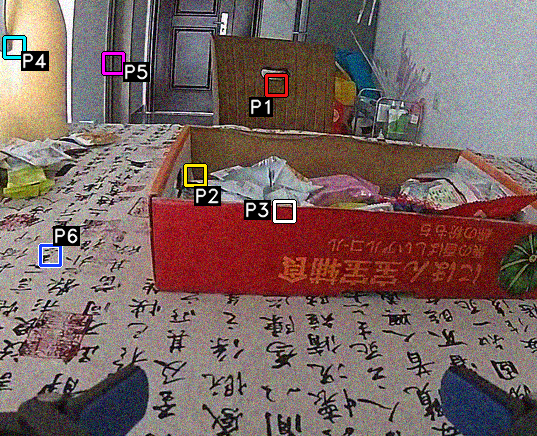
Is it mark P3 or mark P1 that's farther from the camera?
mark P1
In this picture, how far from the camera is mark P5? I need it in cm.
366.1
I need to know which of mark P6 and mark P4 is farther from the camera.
mark P4
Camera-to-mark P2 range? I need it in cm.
50.9
